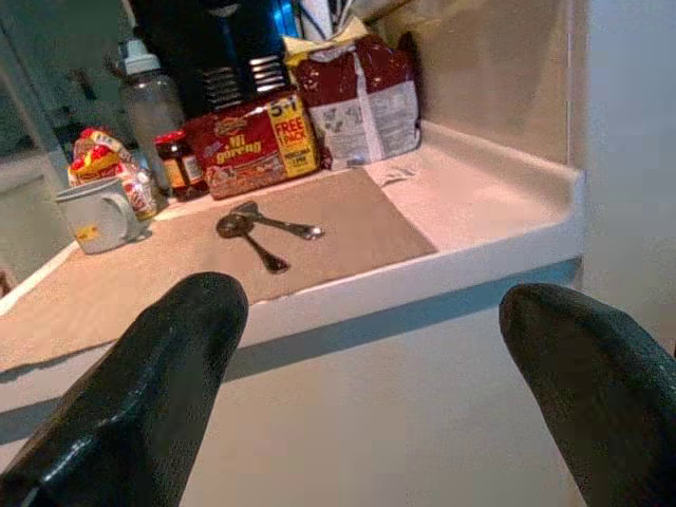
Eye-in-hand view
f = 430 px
- If a vertical line is drawn on the image halfway between the red noodle pack and the grey mug, is the red noodle pack to its right or left?
(a) right
(b) left
- a
- If the robot turns its camera a little to the right, does the grey mug move toward the middle of the view?
(a) no
(b) yes
- a
